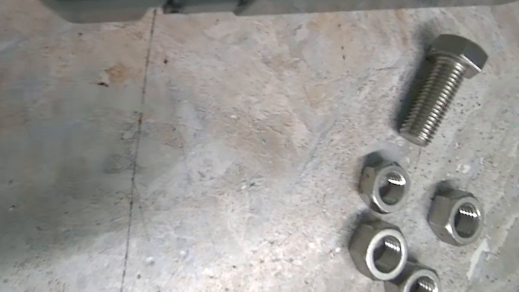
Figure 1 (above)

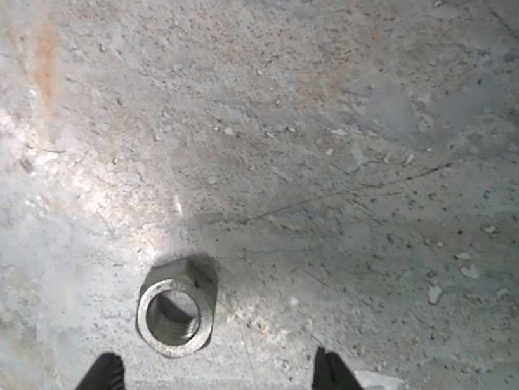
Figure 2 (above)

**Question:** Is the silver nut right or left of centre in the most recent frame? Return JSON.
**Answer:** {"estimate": "left"}

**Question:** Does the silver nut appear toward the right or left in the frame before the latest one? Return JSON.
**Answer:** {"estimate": "right"}

